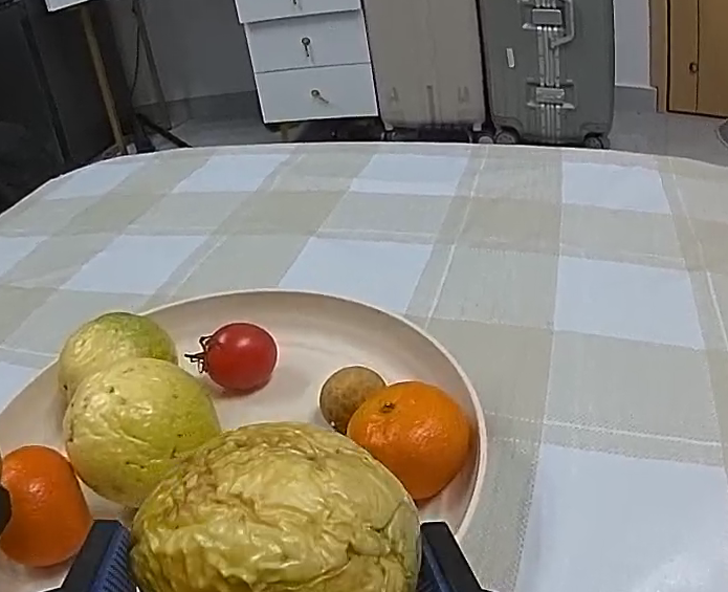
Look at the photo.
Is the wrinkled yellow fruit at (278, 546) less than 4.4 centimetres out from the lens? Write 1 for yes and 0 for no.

0

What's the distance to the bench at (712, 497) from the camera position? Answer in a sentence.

The range from the camera to the bench at (712, 497) is 21.4 centimetres.

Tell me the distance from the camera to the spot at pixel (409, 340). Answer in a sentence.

The distance between the lens and the spot at pixel (409, 340) is 27.4 centimetres.

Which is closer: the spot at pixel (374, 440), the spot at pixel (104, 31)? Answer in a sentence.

For the spot at pixel (374, 440) versus the spot at pixel (104, 31), closer to the camera is the spot at pixel (374, 440).

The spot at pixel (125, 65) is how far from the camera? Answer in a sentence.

The spot at pixel (125, 65) lies at roughly 227.5 centimetres from the camera.

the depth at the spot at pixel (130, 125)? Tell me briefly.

The depth of the spot at pixel (130, 125) is 236.7 centimetres.

